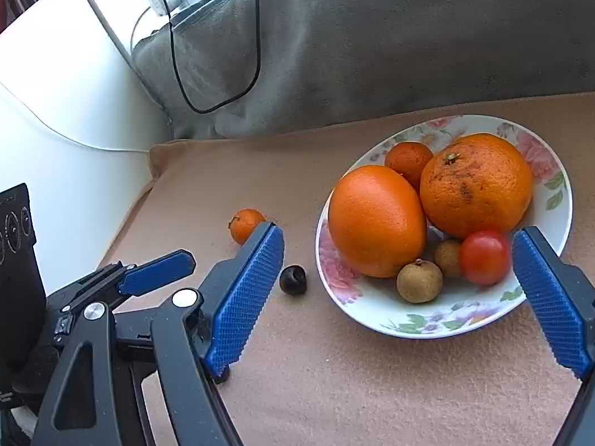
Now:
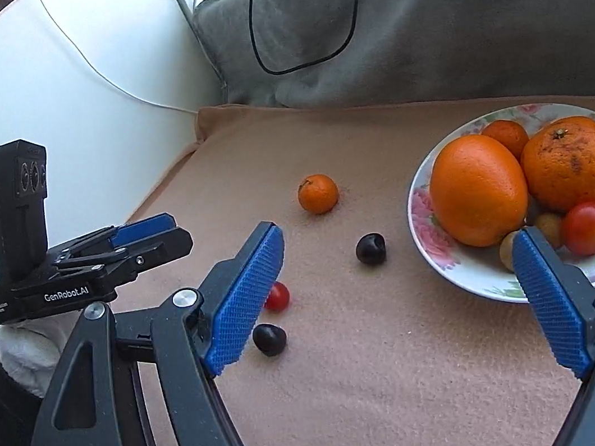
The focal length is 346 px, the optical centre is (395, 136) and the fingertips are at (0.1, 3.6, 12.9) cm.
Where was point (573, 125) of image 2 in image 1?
[467, 148]
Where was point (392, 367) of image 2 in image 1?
[313, 393]
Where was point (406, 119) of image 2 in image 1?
[327, 142]
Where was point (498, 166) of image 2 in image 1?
[386, 200]
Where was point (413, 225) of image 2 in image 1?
[320, 260]
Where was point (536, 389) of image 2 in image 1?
[442, 417]
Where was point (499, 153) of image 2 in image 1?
[391, 184]
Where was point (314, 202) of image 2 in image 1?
[243, 237]
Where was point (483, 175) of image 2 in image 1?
[366, 213]
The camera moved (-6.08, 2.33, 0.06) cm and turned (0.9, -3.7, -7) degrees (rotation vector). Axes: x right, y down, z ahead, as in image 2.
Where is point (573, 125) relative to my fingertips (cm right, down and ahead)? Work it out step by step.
Same point in image 1: (467, 148)
Lens distortion: too large to triangulate
Estimated depth ~ 20.5 cm
Right of the camera ~ 11.7 cm
Down from the camera ~ -0.7 cm
Offset = (right, down, depth) - fingertips = (11.7, -0.7, 20.5) - (0.1, 3.6, 12.9) = (11.6, -4.3, 7.6) cm
Would closing now pinch that exact spot? no
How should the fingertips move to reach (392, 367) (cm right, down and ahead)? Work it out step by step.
Same point in image 1: (313, 393)
Lens distortion: too large to triangulate
Estimated depth ~ 17.8 cm
Right of the camera ~ -0.2 cm
Down from the camera ~ 14.1 cm
Offset = (right, down, depth) - fingertips = (-0.2, 14.1, 17.8) - (0.1, 3.6, 12.9) = (-0.3, 10.5, 4.9) cm
Would closing now pinch that exact spot? no
